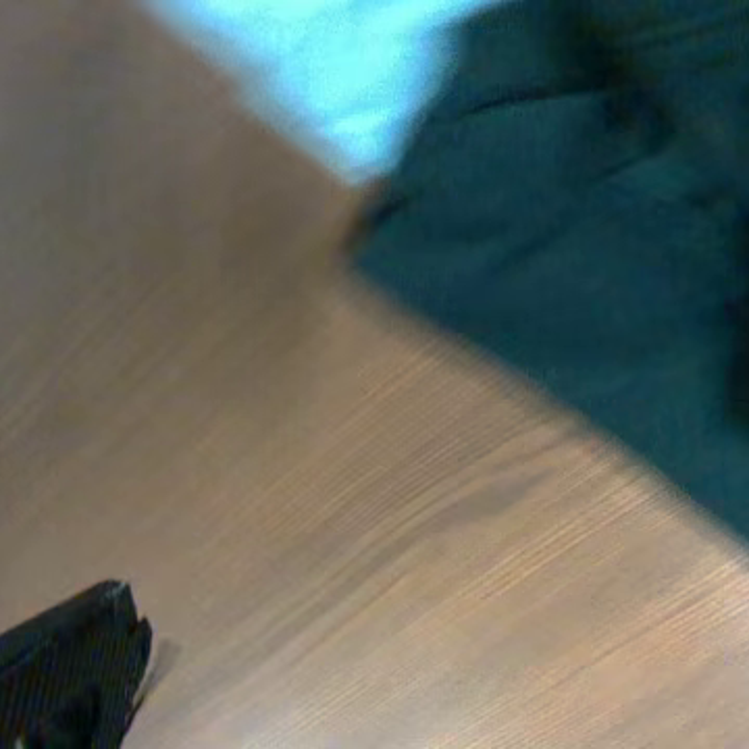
Question: How far away from the fingertips is the black cloth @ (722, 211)?
Answer: The gap is 0.187m.

